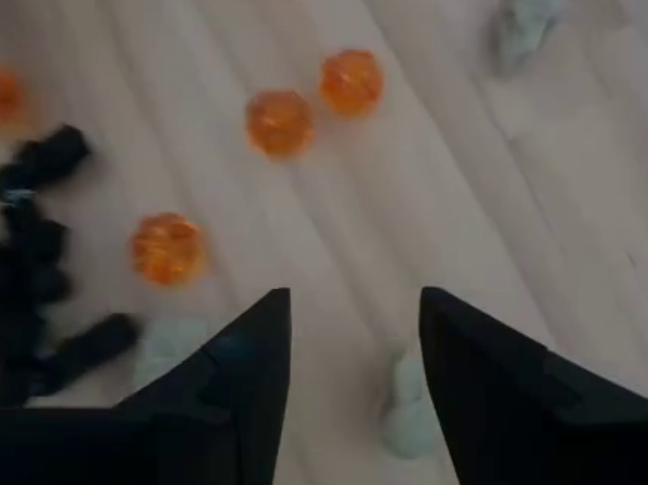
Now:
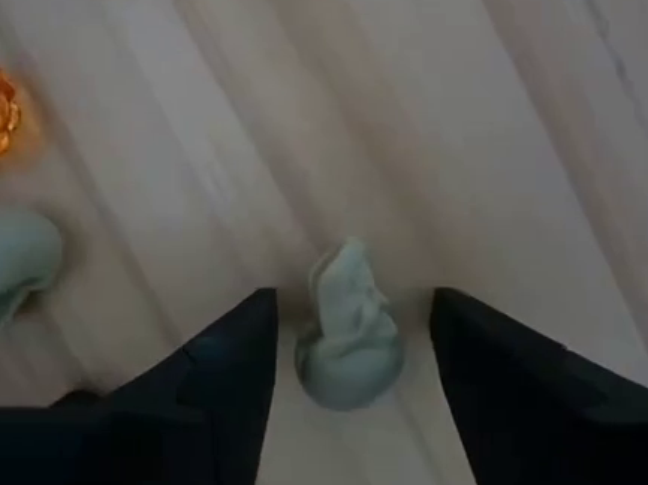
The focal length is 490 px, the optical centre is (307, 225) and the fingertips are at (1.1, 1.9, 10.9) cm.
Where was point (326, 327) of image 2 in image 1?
[401, 402]
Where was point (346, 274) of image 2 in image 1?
[410, 370]
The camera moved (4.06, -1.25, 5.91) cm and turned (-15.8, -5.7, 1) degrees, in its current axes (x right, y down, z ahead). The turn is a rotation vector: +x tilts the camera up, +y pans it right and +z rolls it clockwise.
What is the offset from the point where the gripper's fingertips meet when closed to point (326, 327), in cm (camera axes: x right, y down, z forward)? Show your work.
Same point in image 1: (401, 402)
Lens distortion: small
With the camera's turn undone = (401, 402) rotated by (15.8, 5.7, -1) degrees = (448, 260)
Disparity in x = 448 - 326 = 122 px
Pixels from centre = 448 - 307 = 141 px
Depth = (focal length * move right - pixels from centre * move ahead) / disparity = (490 * 4.06 - 141 * 5.91) / 122 = (1989.4 - 833.31) / 122 = 1156.09 / 122 = 9.5 cm
Right of the camera = (x - centre x) * depth / focal length = (326 - 307) * 9.5 / 490 = 0.4 cm
Down from the camera = (y - centre y) * depth / focal length = (327 - 225) * 9.5 / 490 = 2.0 cm
Offset = (right, down, depth) - fingertips = (0.4, 2.0, 9.5) - (1.1, 1.9, 10.9) = (-0.7, 0.1, -1.4) cm
Is that point where the fingertips would close? yes
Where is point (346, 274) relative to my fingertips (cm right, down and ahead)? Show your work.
Same point in image 1: (410, 370)
Lens distortion: small
With the camera's turn undone = (410, 370) rotated by (15.8, 5.7, -1) degrees = (458, 230)
Disparity in x = 458 - 346 = 112 px
Pixels from centre = 458 - 307 = 151 px
Depth = (focal length * move right - pixels from centre * move ahead) / disparity = (490 * 4.06 - 151 * 5.91) / 112 = (1989.4 - 892.41) / 112 = 1096.99 / 112 = 9.8 cm
Right of the camera = (x - centre x) * depth / focal length = (346 - 307) * 9.8 / 490 = 0.8 cm
Down from the camera = (y - centre y) * depth / focal length = (274 - 225) * 9.8 / 490 = 1.0 cm
Offset = (right, down, depth) - fingertips = (0.8, 1.0, 9.8) - (1.1, 1.9, 10.9) = (-0.3, -0.9, -1.1) cm
Is that point where the fingertips would close? maybe
